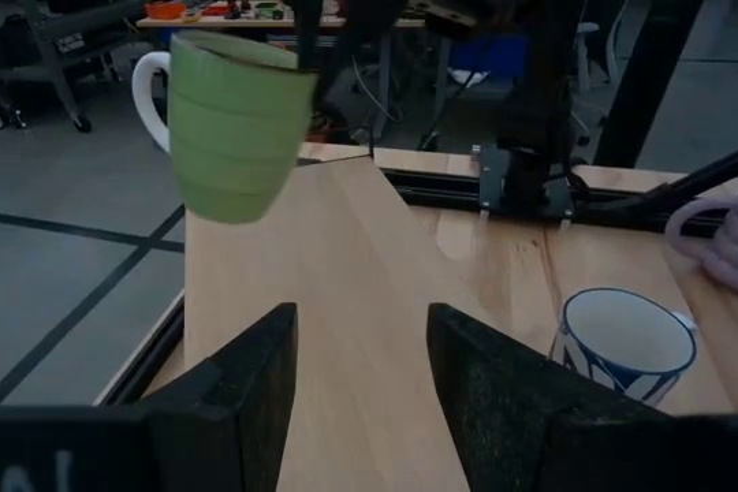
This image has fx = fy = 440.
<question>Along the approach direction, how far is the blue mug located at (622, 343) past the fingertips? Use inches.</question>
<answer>7.1</answer>
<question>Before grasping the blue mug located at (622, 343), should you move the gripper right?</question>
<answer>yep</answer>
